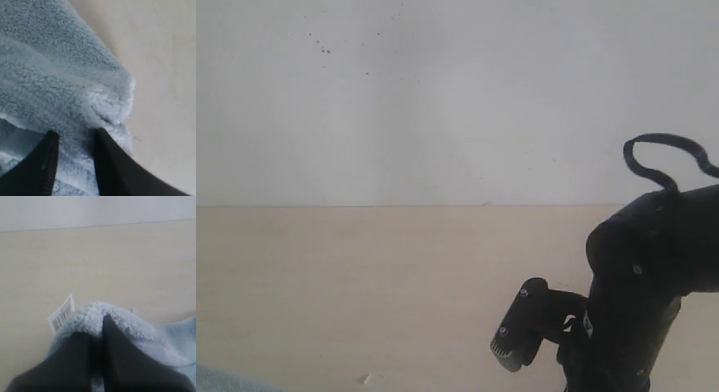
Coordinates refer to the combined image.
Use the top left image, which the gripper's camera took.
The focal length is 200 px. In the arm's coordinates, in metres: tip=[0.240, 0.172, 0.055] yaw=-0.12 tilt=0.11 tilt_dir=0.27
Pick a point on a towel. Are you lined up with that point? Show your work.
Towel: pixel (30, 70)
Where the gripper would land: (77, 141)
Offset right in the image ≈ -0.028 m
Offset up in the image ≈ 0.040 m
Image right, in the arm's axes = (cos(yaw), sin(yaw)) = (cos(-0.12), sin(-0.12)) = (0.993, -0.120)
Image up, in the arm's axes = (-sin(yaw), cos(yaw)) = (0.120, 0.993)
Move = offset right · image right + offset up · image up = -0.028 · (0.993, -0.120) + 0.040 · (0.120, 0.993) = (-0.023, 0.043) m
Target = tip + move = (0.240, 0.172) + (-0.023, 0.043) = (0.217, 0.215) m
Length of the move = √((-0.023)² + 0.043²) = 0.049 m
Lined up (within 0.02 m)? 0.049 ≥ 0.02, so no
